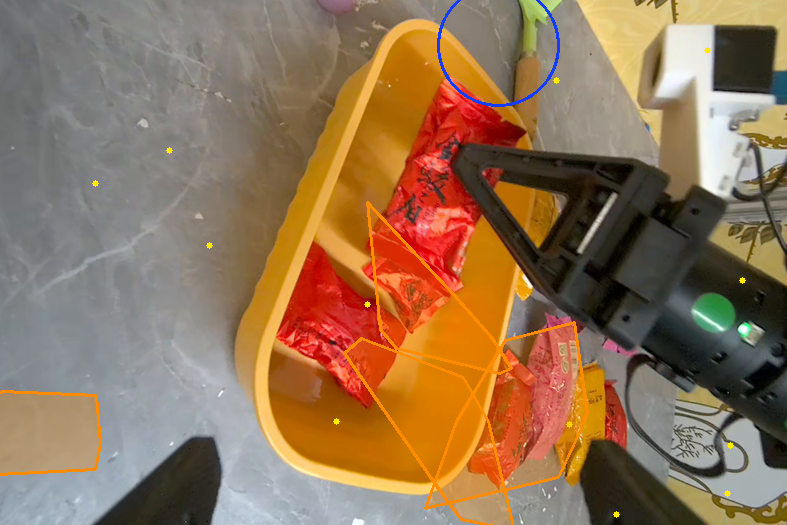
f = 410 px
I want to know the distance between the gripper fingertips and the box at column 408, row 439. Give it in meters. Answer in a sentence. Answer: From the fingertips, the distance to the box at column 408, row 439 comes to 0.183 m.
